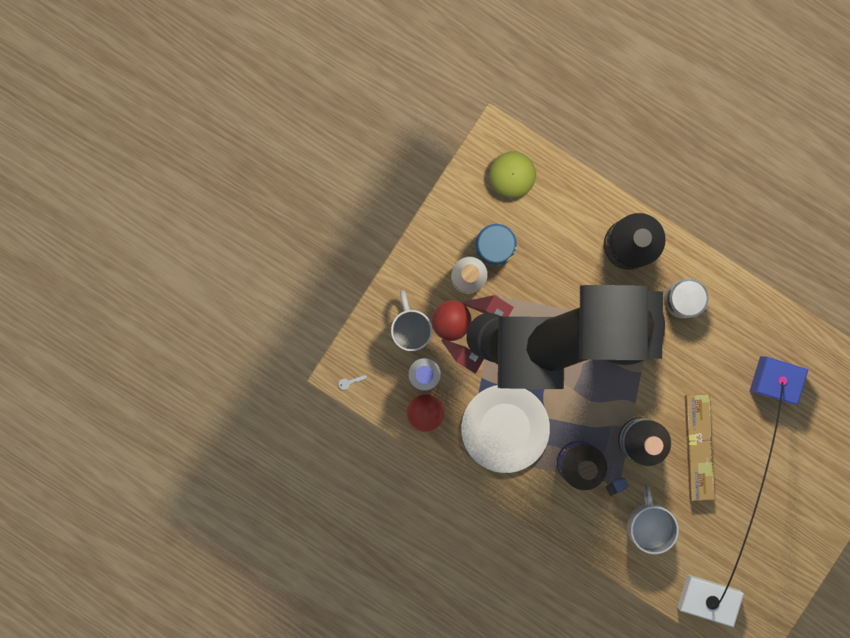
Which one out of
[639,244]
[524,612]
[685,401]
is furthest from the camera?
[524,612]

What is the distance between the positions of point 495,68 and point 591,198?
0.710m

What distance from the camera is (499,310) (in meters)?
4.636

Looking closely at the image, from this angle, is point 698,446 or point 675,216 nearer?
point 698,446

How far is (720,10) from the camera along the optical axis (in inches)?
219.42

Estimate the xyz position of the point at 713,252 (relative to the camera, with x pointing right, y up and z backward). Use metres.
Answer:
(0.501, 0.115, -4.938)

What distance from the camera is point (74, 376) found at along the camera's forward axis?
5568mm

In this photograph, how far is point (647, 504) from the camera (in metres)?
4.852

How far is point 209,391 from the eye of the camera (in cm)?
556.7

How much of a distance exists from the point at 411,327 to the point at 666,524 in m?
0.558

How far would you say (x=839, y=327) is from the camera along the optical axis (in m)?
5.568

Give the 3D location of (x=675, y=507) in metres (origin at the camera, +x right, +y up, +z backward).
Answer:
(0.434, -0.327, -4.934)

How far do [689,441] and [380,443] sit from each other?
2.840ft

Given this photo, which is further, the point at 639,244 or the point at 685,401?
the point at 685,401

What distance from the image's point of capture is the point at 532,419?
194.00 inches

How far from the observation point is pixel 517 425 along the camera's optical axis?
4.931 m

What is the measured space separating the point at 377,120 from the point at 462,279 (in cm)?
89.8
